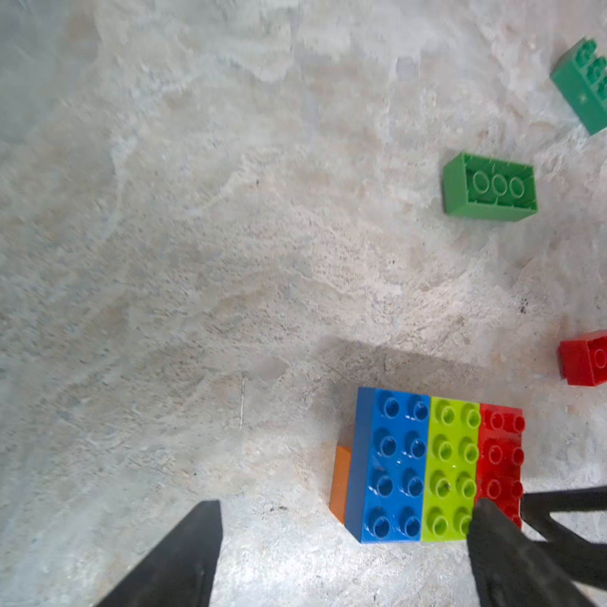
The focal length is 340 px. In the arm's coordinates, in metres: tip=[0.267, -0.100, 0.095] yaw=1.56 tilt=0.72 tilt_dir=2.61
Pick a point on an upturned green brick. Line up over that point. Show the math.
Upturned green brick: at (488, 187)
Spot straight below the gripper: (280, 448)
Offset right in the picture ≈ 0.126 m
Offset up in the picture ≈ 0.145 m
Picture right, in the arm's axes = (cos(yaw), sin(yaw)) = (cos(1.56), sin(1.56)) = (0.011, 1.000)
Picture up, in the arm's axes = (-sin(yaw), cos(yaw)) = (-1.000, 0.011)
Move = offset right * picture right + offset up * picture up = 0.126 * (0.011, 1.000) + 0.145 * (-1.000, 0.011) = (-0.144, 0.128) m
New position = tip + move = (0.267, -0.100) + (-0.144, 0.128) = (0.123, 0.028) m
Length of the move = sqrt((-0.144)^2 + 0.128^2) = 0.193 m
Lined up to begin with (within 0.02 m)? 0.193 >= 0.02, so no
